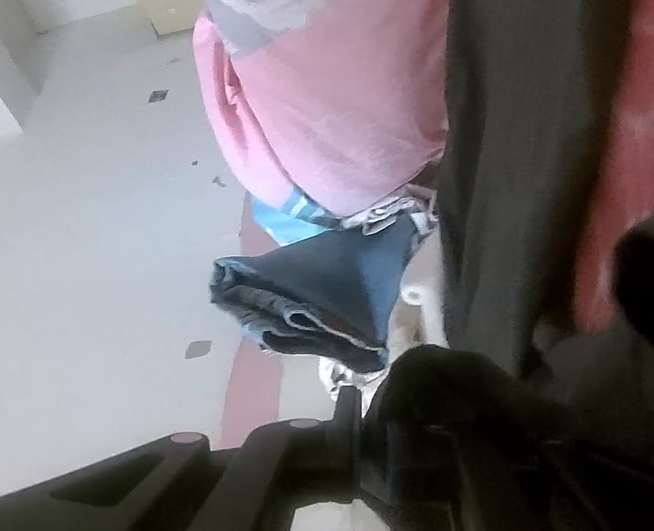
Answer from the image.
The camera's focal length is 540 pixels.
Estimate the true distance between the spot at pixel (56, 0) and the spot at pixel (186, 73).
about 1.08 metres
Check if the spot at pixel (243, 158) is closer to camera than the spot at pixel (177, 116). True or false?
true
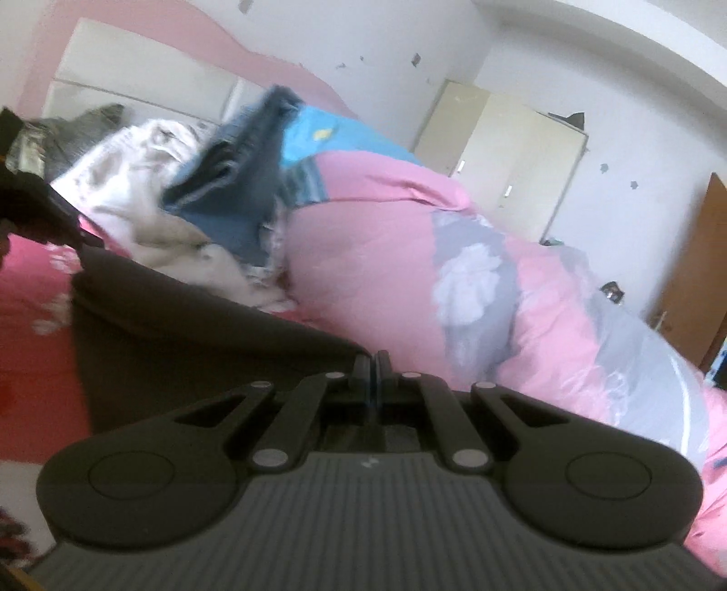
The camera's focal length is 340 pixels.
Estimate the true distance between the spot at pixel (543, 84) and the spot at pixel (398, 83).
about 1.44 metres
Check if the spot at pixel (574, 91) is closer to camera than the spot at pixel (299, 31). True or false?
false
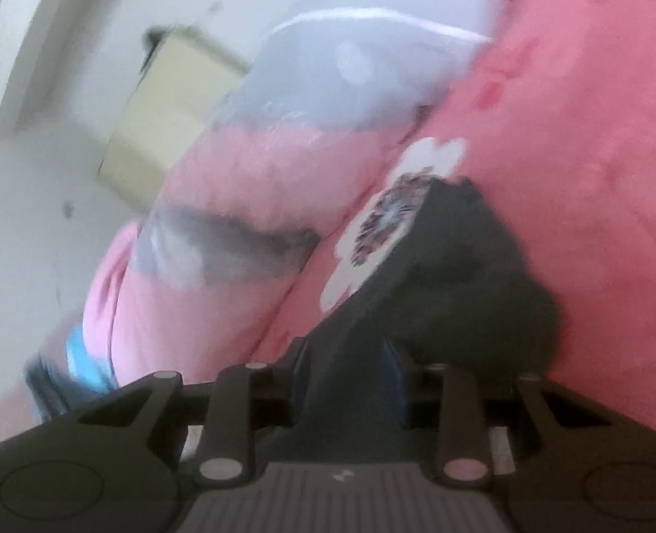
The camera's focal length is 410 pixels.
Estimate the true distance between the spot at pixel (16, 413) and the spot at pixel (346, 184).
about 1.44 metres
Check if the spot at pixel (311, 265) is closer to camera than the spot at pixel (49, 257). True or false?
true
